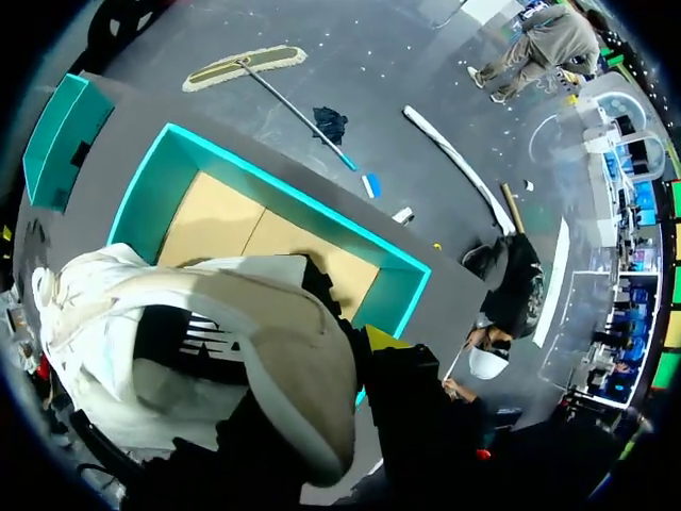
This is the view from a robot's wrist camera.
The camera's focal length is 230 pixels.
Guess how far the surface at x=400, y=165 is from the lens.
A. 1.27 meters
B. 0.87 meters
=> A
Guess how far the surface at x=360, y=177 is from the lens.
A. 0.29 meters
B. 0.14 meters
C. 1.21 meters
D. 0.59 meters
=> C
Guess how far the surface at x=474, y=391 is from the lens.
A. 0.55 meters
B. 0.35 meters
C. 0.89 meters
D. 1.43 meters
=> D
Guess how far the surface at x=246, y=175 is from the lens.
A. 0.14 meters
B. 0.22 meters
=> B
